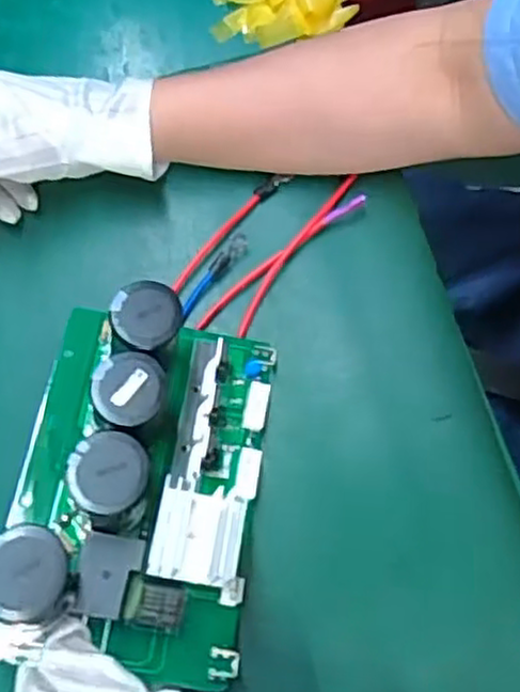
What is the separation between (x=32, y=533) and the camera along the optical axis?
1.051ft

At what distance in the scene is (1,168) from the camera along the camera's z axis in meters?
0.385

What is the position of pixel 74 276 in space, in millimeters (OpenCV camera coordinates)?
(-109, -45, 442)

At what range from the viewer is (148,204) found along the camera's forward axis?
44.4cm

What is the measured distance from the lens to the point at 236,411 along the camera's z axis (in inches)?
15.93

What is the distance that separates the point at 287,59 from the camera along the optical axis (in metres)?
0.393

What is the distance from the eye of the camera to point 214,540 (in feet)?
1.176

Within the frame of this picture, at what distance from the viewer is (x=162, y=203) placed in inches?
17.51

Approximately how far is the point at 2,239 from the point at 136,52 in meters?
0.153

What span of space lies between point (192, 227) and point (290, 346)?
0.307 feet

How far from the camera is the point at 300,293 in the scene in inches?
17.15

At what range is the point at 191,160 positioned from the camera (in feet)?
1.439

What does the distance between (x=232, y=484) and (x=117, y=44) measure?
0.292 meters

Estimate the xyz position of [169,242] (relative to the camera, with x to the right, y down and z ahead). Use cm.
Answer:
(-5.5, -6.5, 44.6)

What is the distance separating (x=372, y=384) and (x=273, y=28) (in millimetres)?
235

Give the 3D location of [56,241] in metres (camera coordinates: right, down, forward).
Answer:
(-0.120, -0.064, 0.438)
